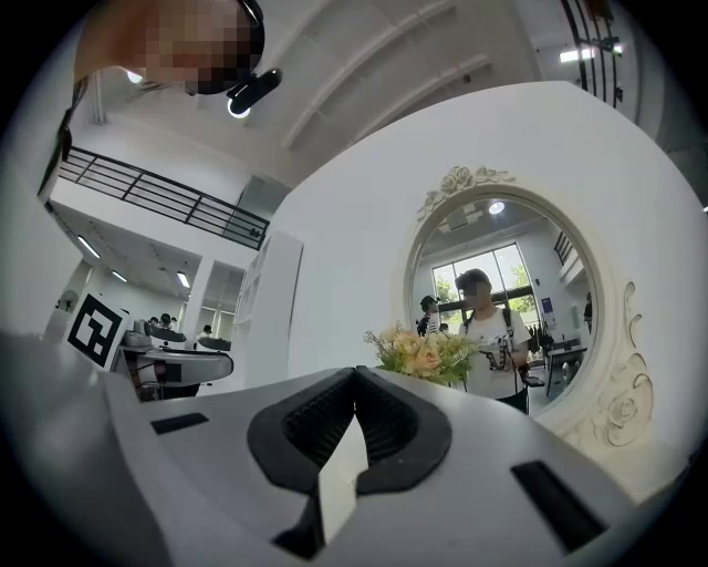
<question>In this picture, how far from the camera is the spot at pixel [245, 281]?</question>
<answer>About 154.6 centimeters.</answer>
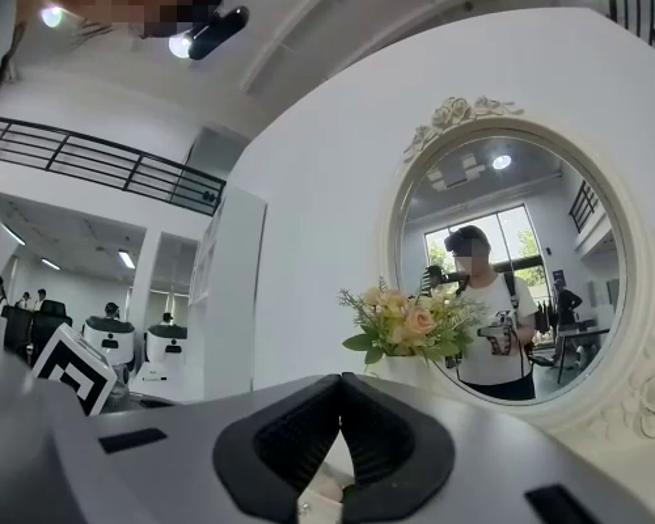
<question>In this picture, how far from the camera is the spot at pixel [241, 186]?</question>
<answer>About 207.1 centimeters.</answer>
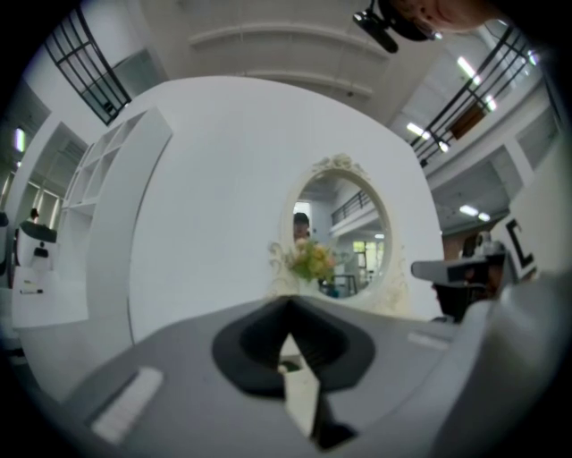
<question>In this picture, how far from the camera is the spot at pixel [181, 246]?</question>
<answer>About 49.3 centimeters.</answer>
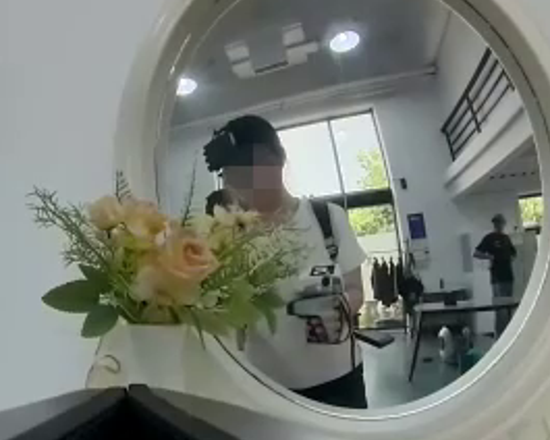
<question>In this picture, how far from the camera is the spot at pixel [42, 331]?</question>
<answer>About 39.1 centimeters.</answer>
